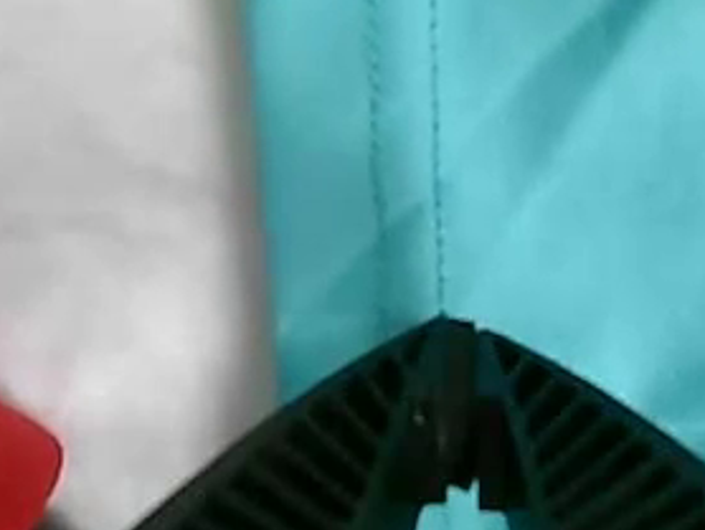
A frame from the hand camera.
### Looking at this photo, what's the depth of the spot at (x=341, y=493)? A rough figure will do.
The depth is 10 centimetres.

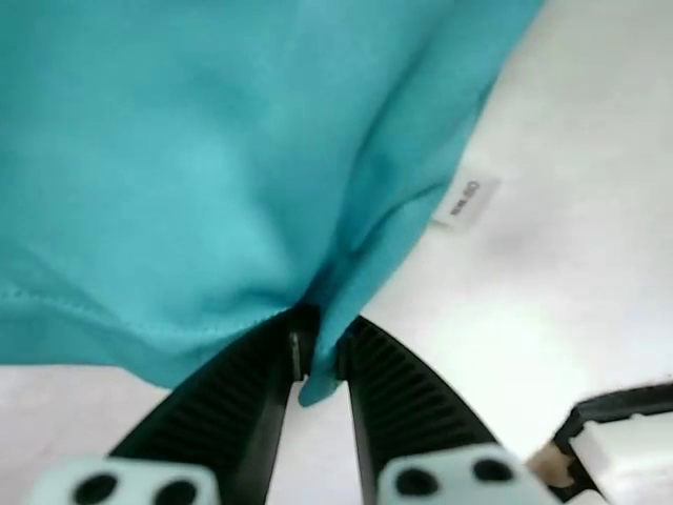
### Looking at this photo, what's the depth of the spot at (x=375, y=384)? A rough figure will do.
The depth is 10 centimetres.

